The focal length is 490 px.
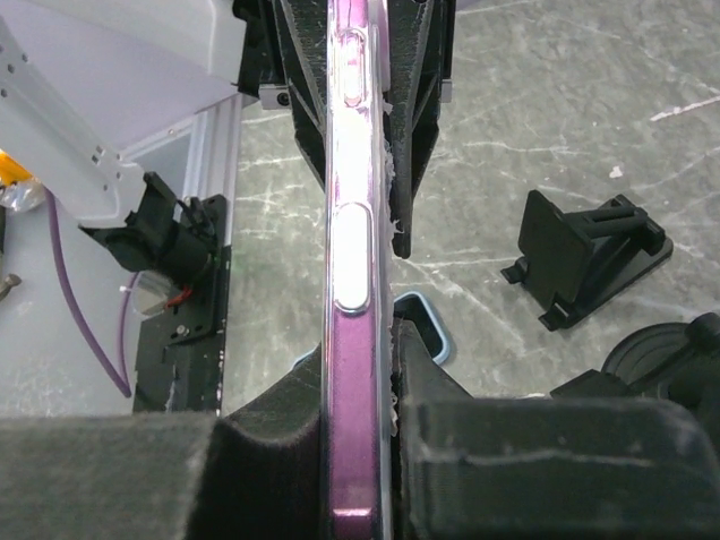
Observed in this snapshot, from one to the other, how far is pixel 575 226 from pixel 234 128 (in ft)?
1.800

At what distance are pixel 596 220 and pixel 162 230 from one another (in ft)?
1.388

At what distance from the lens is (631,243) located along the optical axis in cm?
38.8

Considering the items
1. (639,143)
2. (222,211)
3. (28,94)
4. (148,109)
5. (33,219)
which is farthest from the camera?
(33,219)

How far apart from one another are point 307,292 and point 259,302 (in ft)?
0.200

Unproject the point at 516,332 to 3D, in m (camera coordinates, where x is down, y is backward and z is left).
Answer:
(0.053, -0.410, -0.134)

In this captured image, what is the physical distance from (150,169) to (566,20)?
61.8 centimetres

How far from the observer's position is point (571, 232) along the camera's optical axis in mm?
323

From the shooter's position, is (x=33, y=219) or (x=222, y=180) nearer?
(x=222, y=180)

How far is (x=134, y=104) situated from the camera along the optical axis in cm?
76.8

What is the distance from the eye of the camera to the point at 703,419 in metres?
0.310

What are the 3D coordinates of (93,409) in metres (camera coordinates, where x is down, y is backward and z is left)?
(0.162, -0.597, 0.308)

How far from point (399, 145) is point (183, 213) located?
1.664ft

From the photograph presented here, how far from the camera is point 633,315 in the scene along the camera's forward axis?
0.372 meters

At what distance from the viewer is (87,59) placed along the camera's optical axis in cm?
69.4

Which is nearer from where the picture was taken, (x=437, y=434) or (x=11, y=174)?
(x=437, y=434)

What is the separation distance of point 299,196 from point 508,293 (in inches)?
11.51

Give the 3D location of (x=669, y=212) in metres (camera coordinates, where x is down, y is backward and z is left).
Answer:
(-0.049, -0.393, -0.263)

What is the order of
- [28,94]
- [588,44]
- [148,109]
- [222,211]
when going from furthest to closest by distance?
1. [148,109]
2. [222,211]
3. [588,44]
4. [28,94]

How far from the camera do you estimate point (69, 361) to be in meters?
0.656

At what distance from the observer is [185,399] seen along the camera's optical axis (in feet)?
1.762

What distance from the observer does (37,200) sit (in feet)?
2.808

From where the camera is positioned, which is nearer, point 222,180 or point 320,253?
point 320,253
